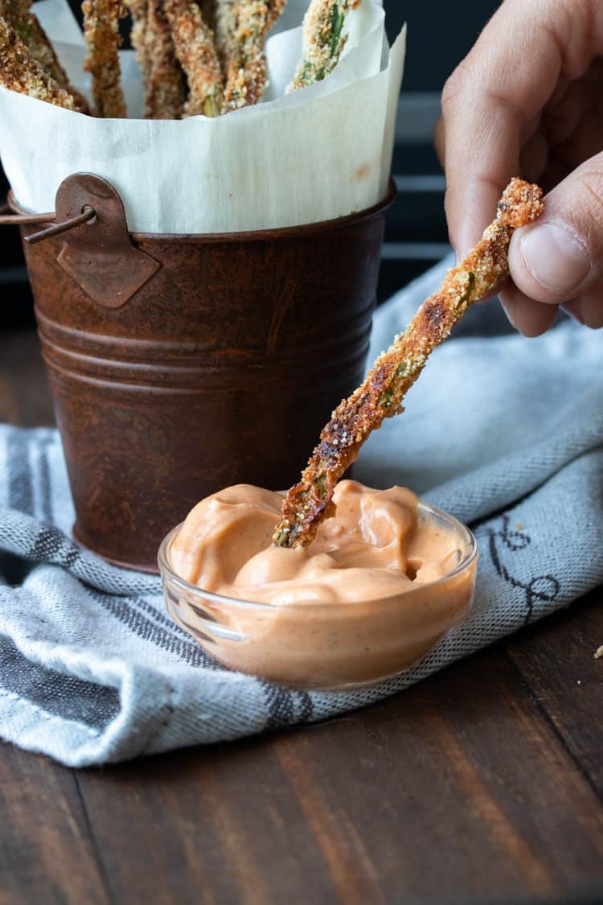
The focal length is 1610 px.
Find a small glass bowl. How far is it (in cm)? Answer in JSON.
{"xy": [328, 625], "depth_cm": 33.7}
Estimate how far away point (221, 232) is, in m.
0.383
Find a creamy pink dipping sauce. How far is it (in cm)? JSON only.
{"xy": [321, 584], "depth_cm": 34.2}
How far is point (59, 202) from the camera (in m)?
0.381
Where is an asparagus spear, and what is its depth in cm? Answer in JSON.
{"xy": [400, 367], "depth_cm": 36.4}
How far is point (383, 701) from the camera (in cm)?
35.5
